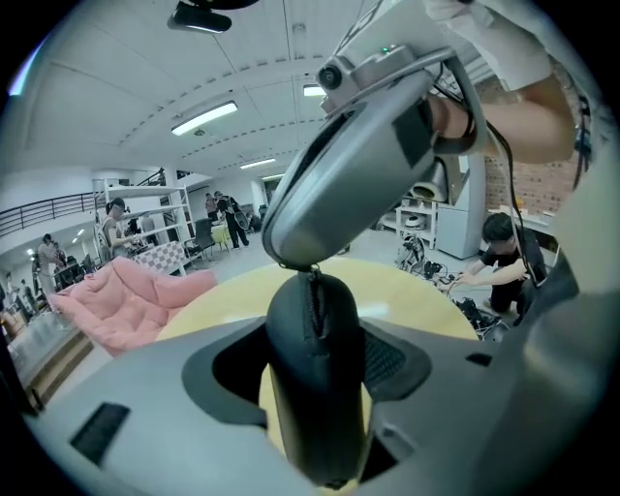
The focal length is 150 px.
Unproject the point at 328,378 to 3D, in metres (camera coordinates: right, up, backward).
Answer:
(0.012, -0.079, -0.070)

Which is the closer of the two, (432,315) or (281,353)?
(281,353)

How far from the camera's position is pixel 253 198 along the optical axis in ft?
15.710

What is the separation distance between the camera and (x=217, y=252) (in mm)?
3724

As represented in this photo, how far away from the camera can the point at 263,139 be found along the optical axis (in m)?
3.378

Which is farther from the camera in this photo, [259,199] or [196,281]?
[259,199]

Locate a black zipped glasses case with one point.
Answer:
[315,377]

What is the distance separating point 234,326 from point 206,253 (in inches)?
181.18

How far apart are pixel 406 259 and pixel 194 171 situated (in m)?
6.252

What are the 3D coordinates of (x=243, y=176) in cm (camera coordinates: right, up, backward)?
(-226.3, 244.3, -452.8)

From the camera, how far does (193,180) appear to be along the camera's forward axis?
4.245 meters

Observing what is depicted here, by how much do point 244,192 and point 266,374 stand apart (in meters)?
5.472

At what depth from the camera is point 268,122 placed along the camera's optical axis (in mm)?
2708

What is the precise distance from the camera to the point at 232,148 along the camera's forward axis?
11.221 ft

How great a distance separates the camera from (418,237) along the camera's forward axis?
1.597m

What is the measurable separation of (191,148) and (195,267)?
2.983 meters

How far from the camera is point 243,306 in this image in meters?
0.302

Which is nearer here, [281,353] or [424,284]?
[281,353]
